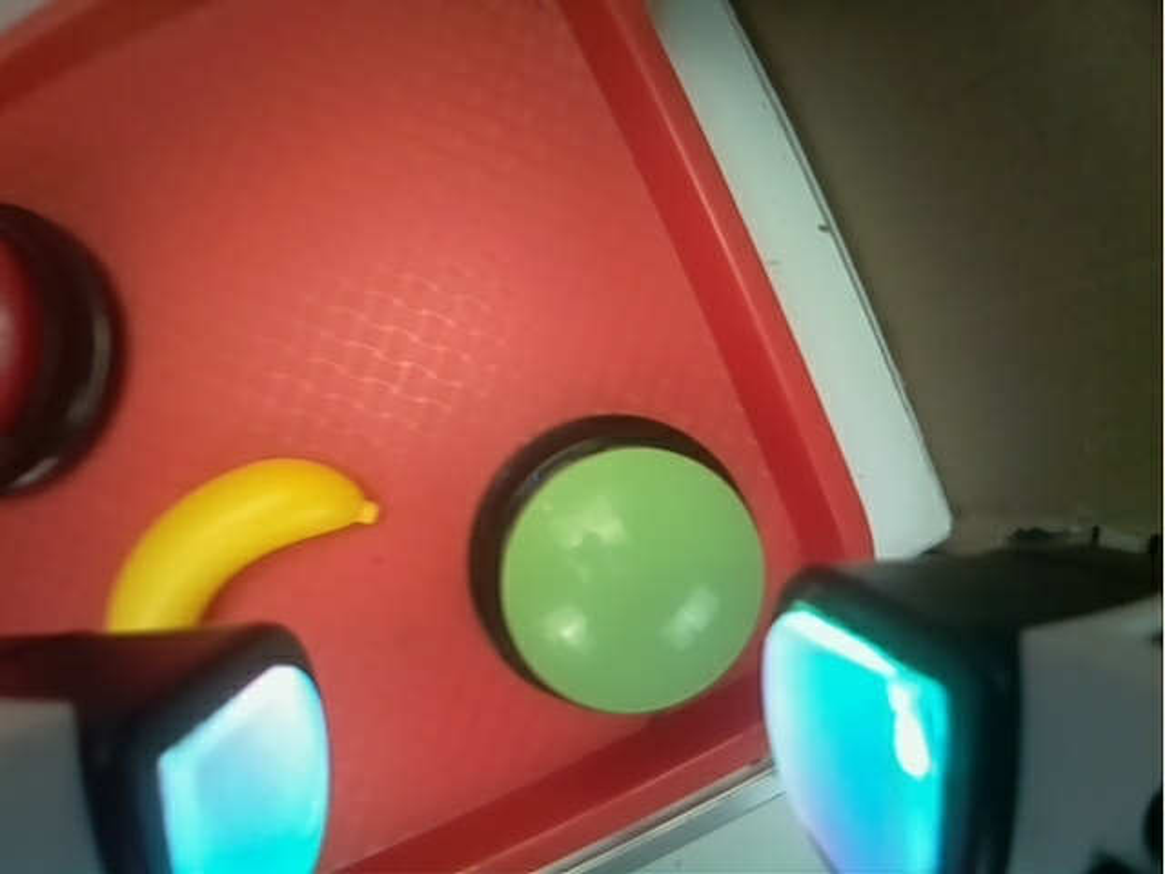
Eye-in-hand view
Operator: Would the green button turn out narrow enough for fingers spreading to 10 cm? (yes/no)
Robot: Yes
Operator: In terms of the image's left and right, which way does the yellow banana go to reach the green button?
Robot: Right
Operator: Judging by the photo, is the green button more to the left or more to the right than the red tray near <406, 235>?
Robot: Right
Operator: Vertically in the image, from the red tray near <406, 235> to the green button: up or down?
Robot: Down
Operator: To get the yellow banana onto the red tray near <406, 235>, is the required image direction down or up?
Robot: Up
